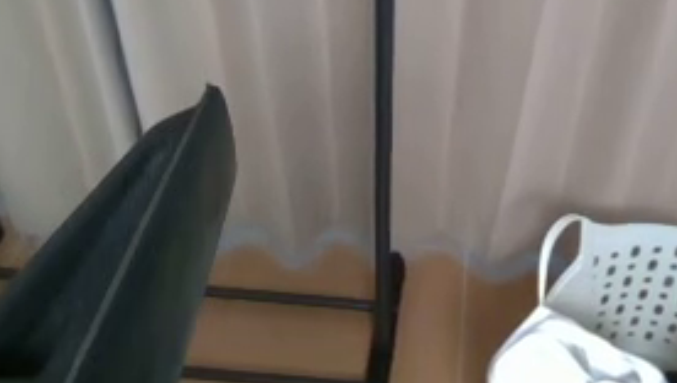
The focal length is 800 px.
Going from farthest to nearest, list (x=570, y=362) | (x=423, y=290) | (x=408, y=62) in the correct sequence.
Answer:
1. (x=423, y=290)
2. (x=408, y=62)
3. (x=570, y=362)

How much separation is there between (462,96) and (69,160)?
2.291ft

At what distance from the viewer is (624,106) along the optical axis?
45.70 inches

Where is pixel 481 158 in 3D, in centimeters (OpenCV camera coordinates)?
(24.2, -5.5, 131.2)

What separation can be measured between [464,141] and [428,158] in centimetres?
7.1

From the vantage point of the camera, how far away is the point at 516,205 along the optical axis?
4.459 ft

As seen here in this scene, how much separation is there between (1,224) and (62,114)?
1.027ft

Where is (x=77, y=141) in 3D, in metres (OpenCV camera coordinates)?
(-0.437, -0.088, 1.453)

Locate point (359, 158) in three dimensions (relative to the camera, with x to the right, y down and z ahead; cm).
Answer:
(4.2, -5.7, 138.1)

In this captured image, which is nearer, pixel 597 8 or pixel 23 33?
pixel 597 8

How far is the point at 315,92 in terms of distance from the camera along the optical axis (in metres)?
1.293

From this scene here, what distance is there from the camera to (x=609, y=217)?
133.1cm

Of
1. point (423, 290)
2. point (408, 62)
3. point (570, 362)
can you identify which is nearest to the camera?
point (570, 362)

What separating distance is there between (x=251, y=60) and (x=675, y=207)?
2.485 feet

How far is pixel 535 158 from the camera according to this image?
1.284m

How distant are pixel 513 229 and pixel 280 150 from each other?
1.424ft

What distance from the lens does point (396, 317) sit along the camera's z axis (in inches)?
54.90

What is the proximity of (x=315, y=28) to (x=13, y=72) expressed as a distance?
0.478 metres

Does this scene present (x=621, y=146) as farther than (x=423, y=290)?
No

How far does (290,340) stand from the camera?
1401 millimetres

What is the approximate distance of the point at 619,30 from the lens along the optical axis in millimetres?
1089

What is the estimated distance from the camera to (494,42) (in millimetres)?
1146

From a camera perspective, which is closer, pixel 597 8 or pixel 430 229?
pixel 597 8
